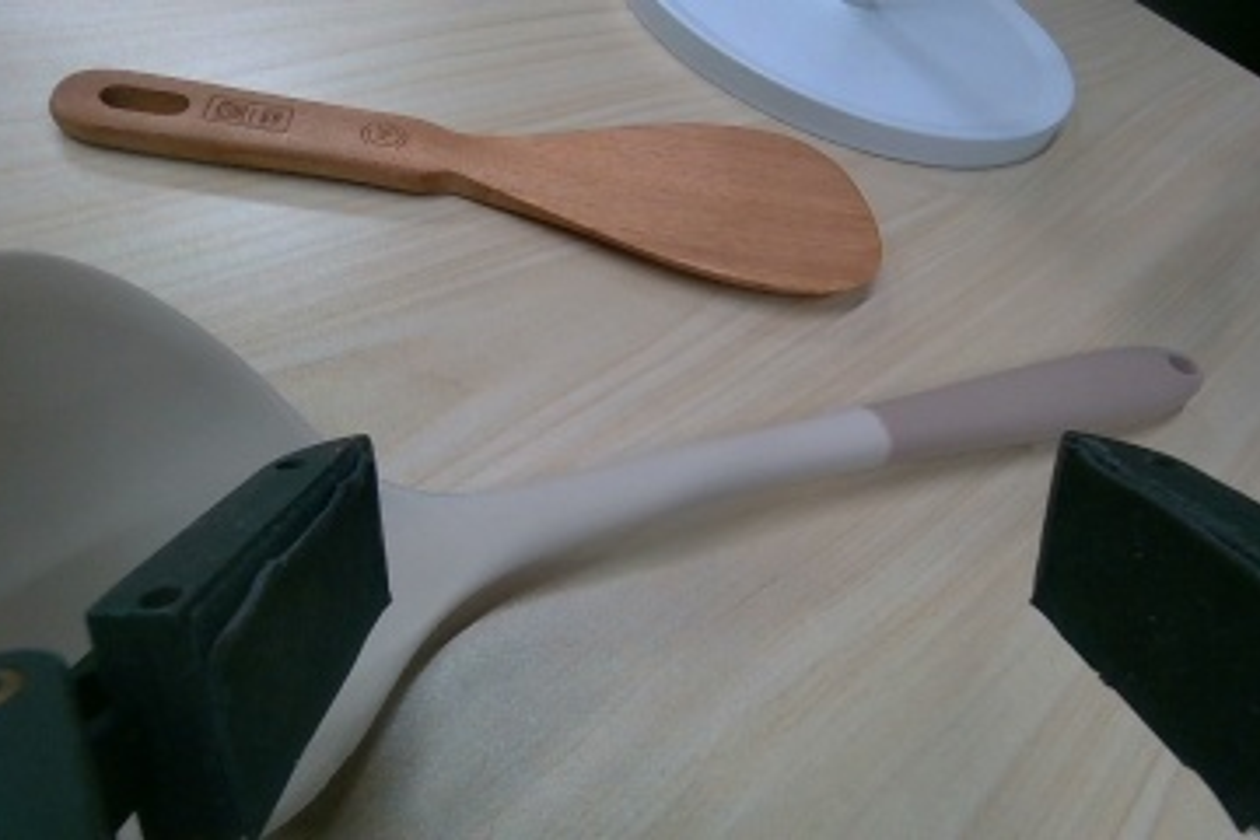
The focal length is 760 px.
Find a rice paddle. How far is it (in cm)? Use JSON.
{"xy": [474, 173], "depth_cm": 20.4}
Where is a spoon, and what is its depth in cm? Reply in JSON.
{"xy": [596, 509], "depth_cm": 15.8}
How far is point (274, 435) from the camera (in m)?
0.13
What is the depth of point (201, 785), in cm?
6.0
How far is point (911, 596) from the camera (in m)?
0.17
